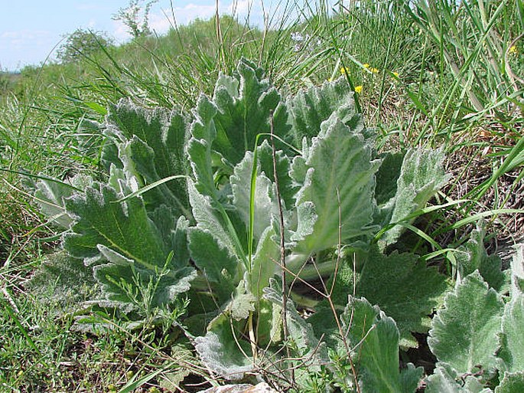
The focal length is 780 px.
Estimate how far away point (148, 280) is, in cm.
94.9
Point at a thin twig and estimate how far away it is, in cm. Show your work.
Location: (283, 240)
Edge pixels: (271, 111), (292, 380)
Apparent size = √((292 − 271)² + (380 − 111)²) = 270 px
Real size ≈ 28.0 cm
Distance from the camera = focal length × real size ÷ apparent size = 780 × 28.0 ÷ 270 = 80.9 cm
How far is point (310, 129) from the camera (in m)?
1.096
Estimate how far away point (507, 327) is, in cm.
81.4
